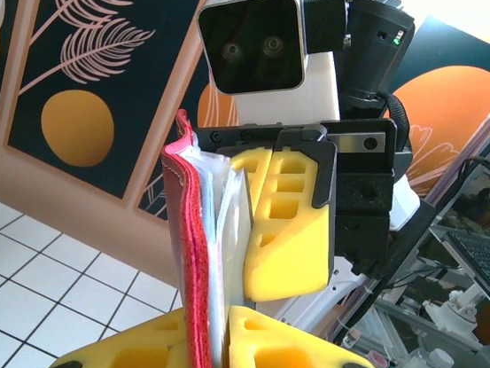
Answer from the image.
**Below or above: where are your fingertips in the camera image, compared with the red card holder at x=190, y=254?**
In the camera image, the fingertips are below the red card holder at x=190, y=254.

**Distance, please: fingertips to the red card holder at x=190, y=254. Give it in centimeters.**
Distance is 3 centimeters.

